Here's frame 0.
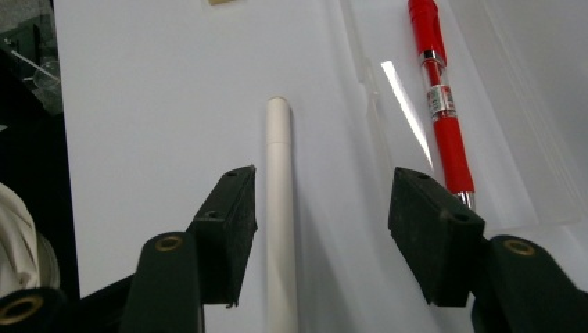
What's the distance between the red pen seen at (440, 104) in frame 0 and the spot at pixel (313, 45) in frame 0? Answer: 3.3 in
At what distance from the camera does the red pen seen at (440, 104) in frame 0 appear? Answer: 6.0 in
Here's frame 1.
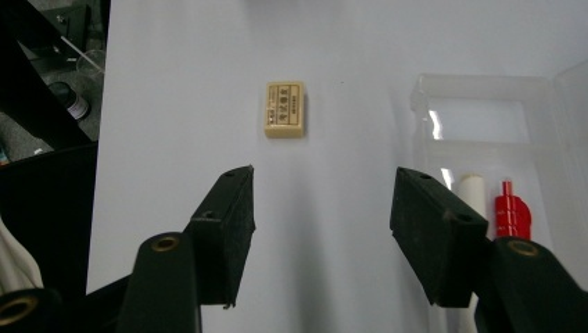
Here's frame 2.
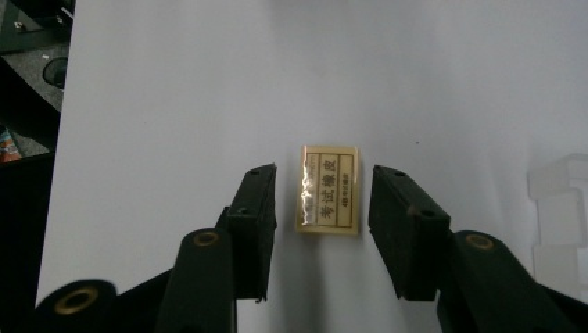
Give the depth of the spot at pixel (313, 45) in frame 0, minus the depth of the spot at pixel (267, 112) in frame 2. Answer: 2.0 in
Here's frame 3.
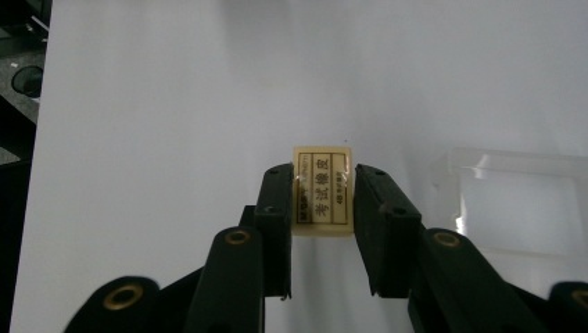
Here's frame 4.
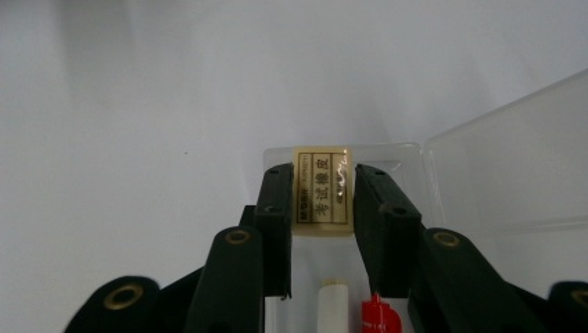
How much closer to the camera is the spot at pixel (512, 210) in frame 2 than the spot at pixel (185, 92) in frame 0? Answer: 2.6 in
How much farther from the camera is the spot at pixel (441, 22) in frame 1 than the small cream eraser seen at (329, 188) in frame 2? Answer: 3.9 in
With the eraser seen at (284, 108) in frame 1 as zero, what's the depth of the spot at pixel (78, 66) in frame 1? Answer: 30.3 in
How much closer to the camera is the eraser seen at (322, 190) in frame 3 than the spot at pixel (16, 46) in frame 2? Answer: 33.6 in
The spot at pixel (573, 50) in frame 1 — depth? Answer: 7.7 in
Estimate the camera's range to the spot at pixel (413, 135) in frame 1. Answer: 7.1 in
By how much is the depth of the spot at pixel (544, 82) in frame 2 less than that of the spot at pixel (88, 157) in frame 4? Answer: 1.0 in
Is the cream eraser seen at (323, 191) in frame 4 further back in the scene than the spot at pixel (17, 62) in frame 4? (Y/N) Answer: N
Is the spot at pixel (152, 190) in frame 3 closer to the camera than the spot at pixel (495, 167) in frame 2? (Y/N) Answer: N
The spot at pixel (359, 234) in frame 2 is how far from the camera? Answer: 4.6 in
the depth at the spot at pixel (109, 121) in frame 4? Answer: 6.4 in
